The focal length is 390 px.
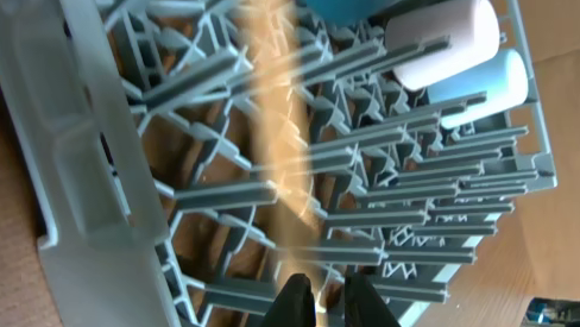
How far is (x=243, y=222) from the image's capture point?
0.757 ft

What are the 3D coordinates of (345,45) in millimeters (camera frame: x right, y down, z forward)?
(49, -102, 330)

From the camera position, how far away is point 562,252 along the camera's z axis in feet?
1.962

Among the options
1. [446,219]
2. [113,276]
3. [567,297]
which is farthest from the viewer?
[567,297]

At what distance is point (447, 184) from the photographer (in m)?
0.275

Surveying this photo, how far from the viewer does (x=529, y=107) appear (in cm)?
46.5

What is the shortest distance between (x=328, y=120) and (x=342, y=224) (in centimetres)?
7.8

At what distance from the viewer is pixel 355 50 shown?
0.235 m

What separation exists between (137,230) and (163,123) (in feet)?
0.394

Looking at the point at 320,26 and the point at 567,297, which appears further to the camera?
the point at 567,297

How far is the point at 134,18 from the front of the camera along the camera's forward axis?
0.212 m

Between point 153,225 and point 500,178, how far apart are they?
43.6 centimetres

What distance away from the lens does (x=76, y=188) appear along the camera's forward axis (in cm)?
14.0

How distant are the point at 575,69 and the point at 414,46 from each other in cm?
37.4

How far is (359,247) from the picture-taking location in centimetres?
20.3

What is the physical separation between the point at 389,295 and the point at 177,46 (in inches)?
8.18

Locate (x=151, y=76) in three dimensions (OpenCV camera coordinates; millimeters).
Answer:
(-74, -47, 215)

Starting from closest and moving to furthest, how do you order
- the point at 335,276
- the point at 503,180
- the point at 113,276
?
the point at 113,276 → the point at 335,276 → the point at 503,180

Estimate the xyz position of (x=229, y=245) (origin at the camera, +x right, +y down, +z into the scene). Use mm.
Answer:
(-34, 48, 230)

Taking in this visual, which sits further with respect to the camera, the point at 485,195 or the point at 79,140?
the point at 485,195

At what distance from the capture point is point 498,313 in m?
0.520

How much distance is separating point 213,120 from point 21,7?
117 millimetres

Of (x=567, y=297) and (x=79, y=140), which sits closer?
(x=79, y=140)
